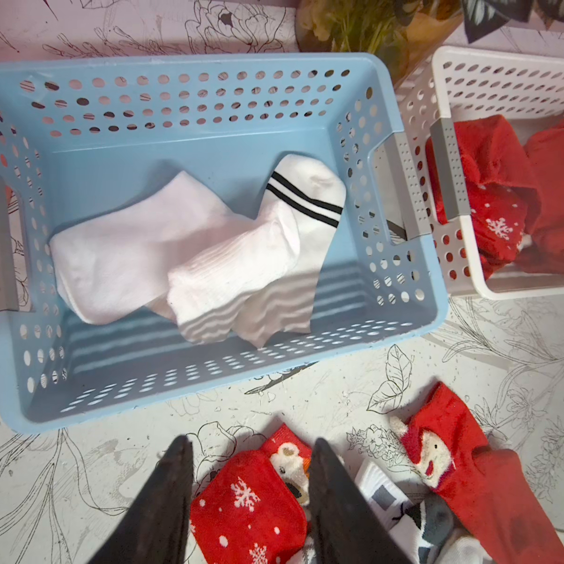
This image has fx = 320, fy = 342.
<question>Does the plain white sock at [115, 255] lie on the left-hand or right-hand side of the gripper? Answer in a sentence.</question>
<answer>In the photo, the plain white sock at [115, 255] is found to the left of the gripper.</answer>
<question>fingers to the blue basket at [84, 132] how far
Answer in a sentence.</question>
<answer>The distance from the fingertips to the blue basket is 10.6 inches.</answer>
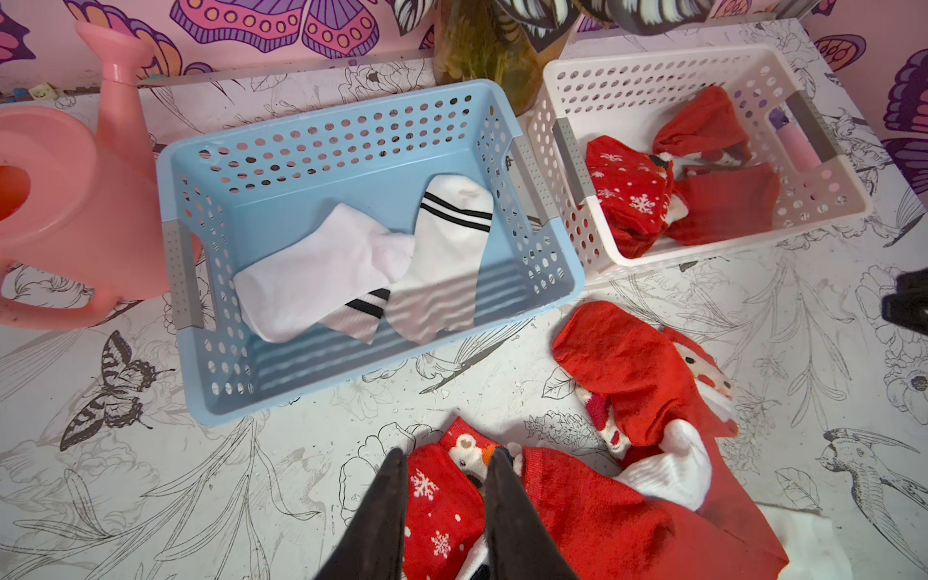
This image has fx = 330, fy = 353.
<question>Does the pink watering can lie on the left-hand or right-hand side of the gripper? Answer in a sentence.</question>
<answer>In the photo, the pink watering can is found to the left of the gripper.</answer>
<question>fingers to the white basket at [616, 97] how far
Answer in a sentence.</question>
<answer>The distance from the fingertips to the white basket at [616, 97] is 17.3 inches.</answer>
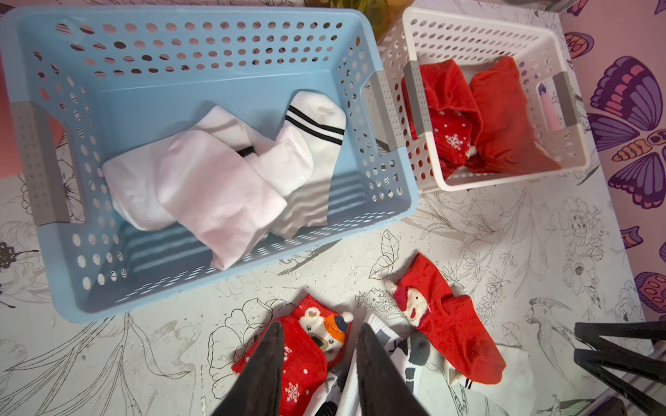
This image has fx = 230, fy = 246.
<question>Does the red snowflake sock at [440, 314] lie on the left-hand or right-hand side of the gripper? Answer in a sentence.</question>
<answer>In the photo, the red snowflake sock at [440, 314] is found to the right of the gripper.</answer>
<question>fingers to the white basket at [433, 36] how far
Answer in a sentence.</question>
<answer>The distance from the fingertips to the white basket at [433, 36] is 15.0 inches.</answer>
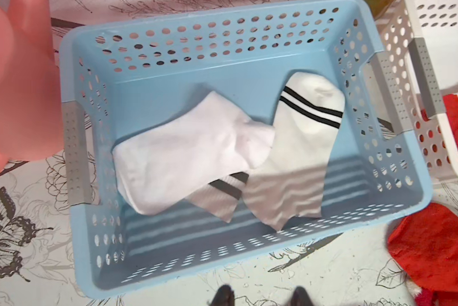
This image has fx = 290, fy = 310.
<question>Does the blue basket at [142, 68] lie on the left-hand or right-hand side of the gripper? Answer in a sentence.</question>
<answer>In the photo, the blue basket is found to the left of the gripper.</answer>
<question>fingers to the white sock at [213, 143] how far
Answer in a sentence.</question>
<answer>The distance from the fingertips to the white sock at [213, 143] is 9.1 inches.</answer>
